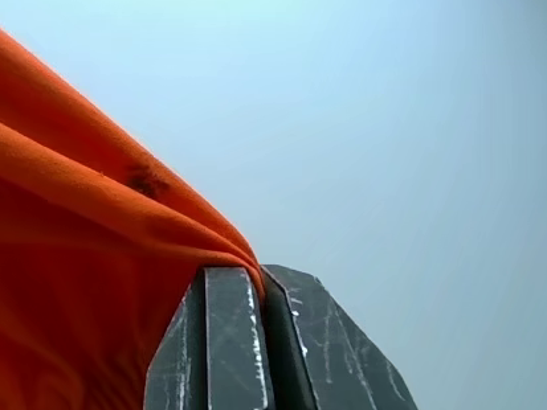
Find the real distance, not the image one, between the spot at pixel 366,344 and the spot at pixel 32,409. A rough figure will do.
8 centimeters
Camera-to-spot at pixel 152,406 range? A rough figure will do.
6 centimeters
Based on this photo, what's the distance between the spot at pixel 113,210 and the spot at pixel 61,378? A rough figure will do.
5 centimeters
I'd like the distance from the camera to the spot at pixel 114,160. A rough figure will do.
9 centimeters
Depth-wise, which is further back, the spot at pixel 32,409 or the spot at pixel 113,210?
the spot at pixel 32,409
